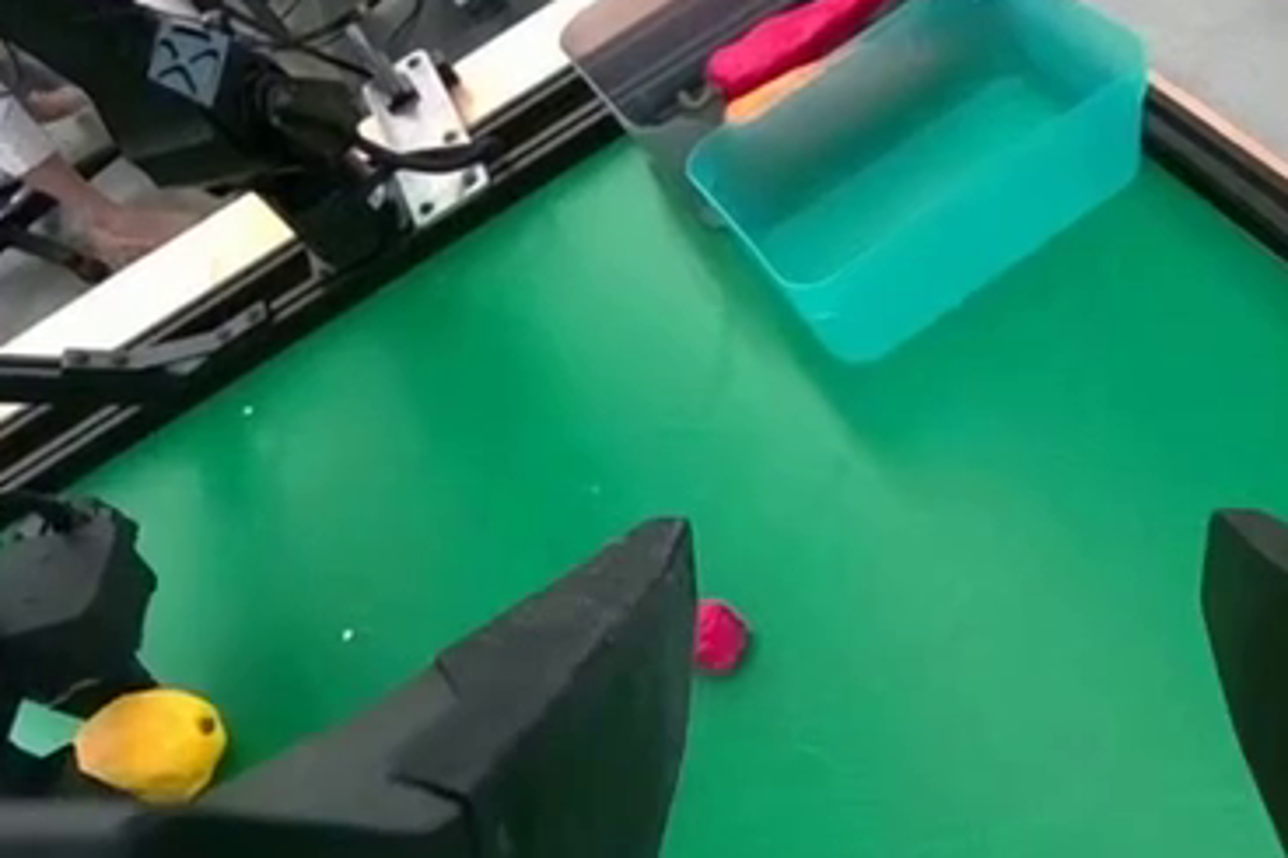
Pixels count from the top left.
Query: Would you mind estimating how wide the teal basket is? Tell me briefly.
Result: 20.1 centimetres wide.
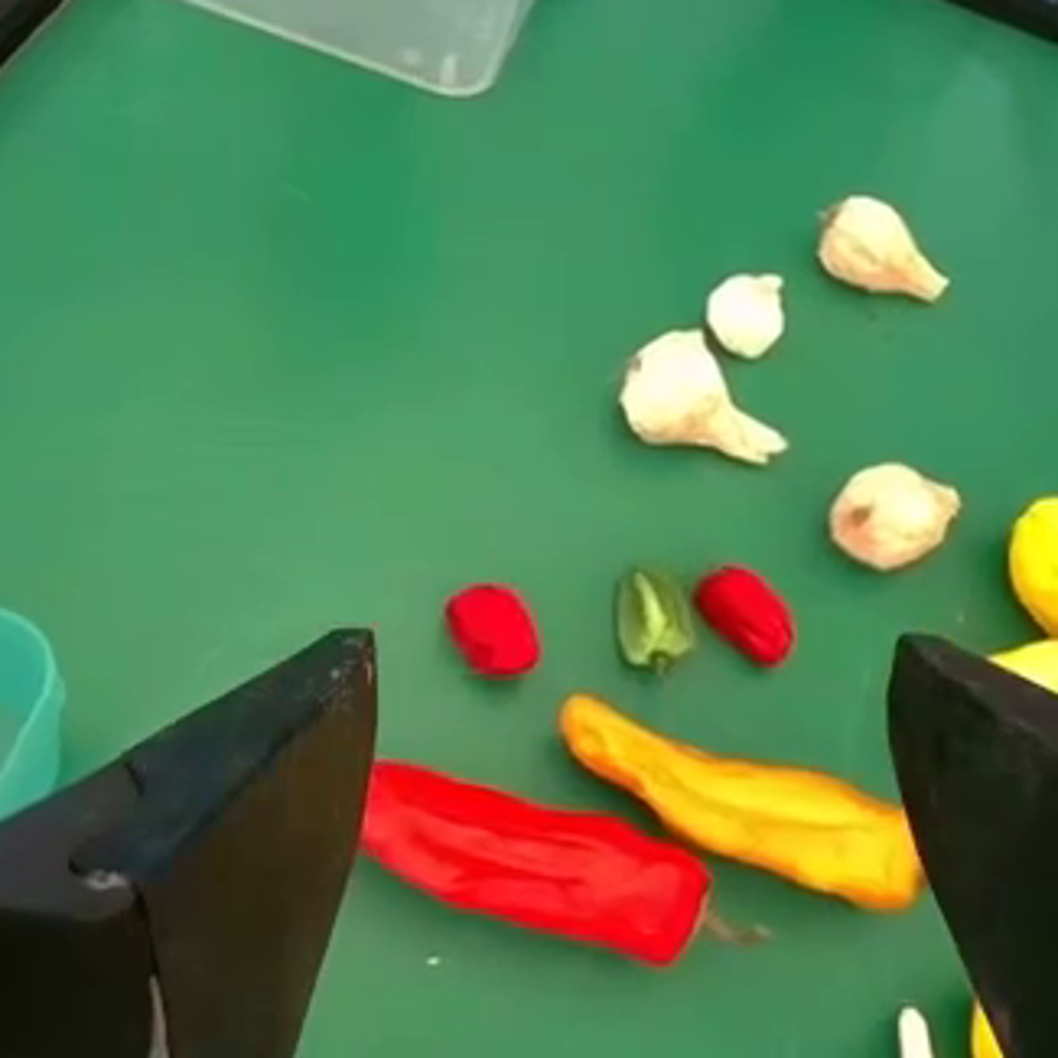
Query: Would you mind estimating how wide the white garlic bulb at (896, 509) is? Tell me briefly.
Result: 4.1 centimetres wide.
